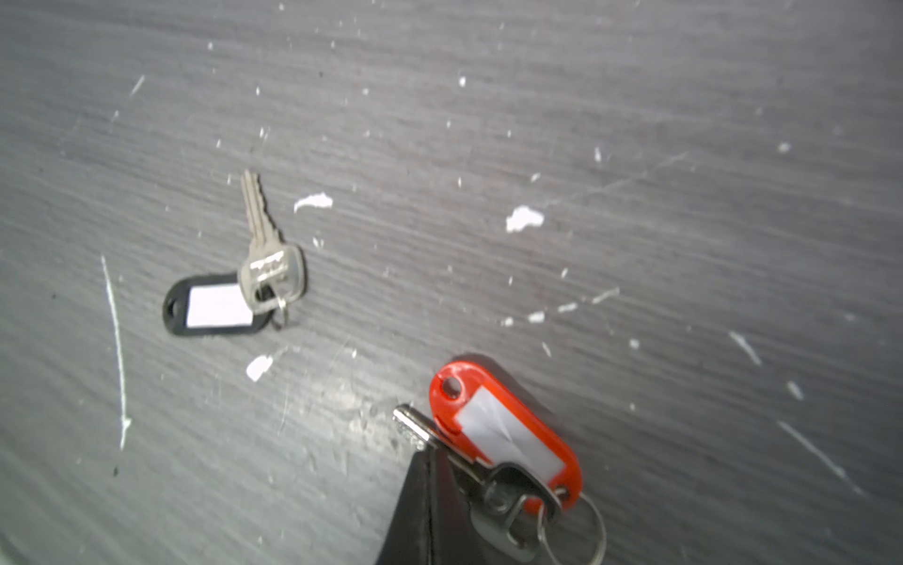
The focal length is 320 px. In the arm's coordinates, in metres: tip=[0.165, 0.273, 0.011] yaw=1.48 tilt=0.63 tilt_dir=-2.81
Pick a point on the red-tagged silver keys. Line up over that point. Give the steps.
Red-tagged silver keys: pixel (502, 431)
Going straight down, the gripper lands at: (438, 463)
Gap right in the picture ≈ 0.021 m
Gap up in the picture ≈ 0.013 m
Picture right, in the arm's axes = (cos(yaw), sin(yaw)) = (cos(1.48), sin(1.48)) = (0.091, 0.996)
Picture up, in the arm's axes = (-sin(yaw), cos(yaw)) = (-0.996, 0.091)
Move = gap right · picture right + gap up · picture up = 0.021 · (0.091, 0.996) + 0.013 · (-0.996, 0.091) = (-0.011, 0.022) m
New position = tip + move = (0.165, 0.273) + (-0.011, 0.022) = (0.154, 0.295) m
Length of the move = √((-0.011)² + 0.022²) = 0.025 m
Lined up before moving (within 0.02 m)? 0.025 ≥ 0.02, so no
